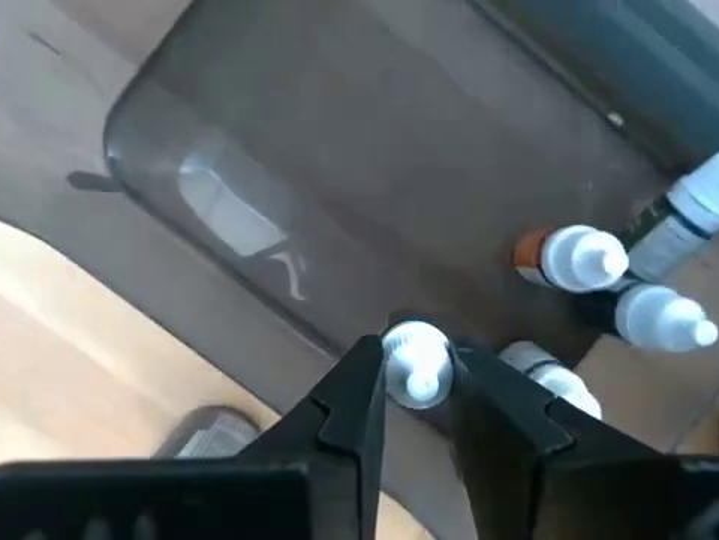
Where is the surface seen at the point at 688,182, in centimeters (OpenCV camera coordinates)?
(9.5, -2.5, 13.6)

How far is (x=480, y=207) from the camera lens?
0.161 meters

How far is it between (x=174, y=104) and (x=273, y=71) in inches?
1.33

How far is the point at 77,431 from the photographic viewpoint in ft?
0.535

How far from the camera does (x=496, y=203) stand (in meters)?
0.161

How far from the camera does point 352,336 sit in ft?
0.535

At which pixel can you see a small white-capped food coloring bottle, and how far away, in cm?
[414,365], 9.8 cm

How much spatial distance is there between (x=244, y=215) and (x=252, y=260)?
1.5 centimetres

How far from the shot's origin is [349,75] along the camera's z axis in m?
0.158

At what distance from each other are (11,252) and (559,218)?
18.2 cm

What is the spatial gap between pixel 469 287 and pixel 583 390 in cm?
4.9

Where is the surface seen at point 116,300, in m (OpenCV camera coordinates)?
(-0.080, 0.010, 0.161)

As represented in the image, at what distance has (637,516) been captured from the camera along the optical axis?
0.132 ft

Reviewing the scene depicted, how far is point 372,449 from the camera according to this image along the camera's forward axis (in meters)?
0.075

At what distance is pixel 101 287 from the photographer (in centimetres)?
16.0
